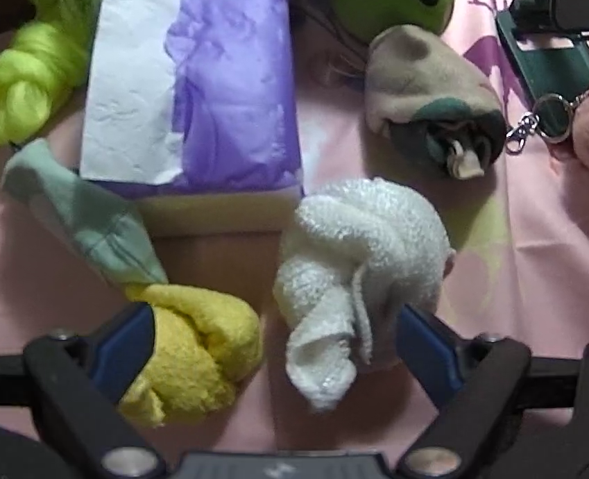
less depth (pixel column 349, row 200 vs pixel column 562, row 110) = Pixel column 349, row 200.
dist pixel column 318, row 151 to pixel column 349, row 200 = 78 millimetres.
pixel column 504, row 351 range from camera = 98 millimetres.
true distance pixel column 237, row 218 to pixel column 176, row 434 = 111 millimetres.
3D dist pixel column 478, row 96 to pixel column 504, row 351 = 180 millimetres.
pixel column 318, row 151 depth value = 289 millimetres.
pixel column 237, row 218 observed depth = 245 millimetres.
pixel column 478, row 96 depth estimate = 243 millimetres.
